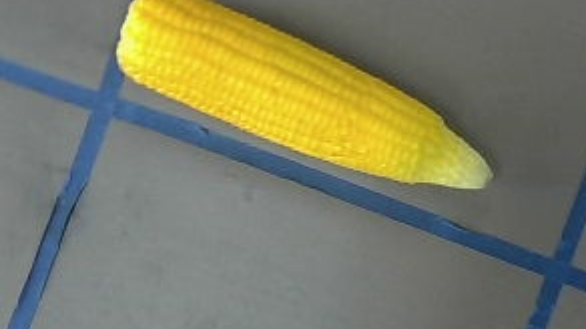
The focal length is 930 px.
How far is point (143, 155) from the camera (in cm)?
46.3
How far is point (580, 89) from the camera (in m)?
0.465
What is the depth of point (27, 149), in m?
0.462
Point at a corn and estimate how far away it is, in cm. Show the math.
Pixel: (187, 47)
Edges: (124, 20), (488, 179)
Size in pixels = sqrt((488 - 124)^2 + (179 - 20)^2) = 397 px
Physical size ≈ 18.4 cm
Distance from the camera = focal length * physical size / size in pixels = 930 * 18.4 / 397 = 43.1 cm
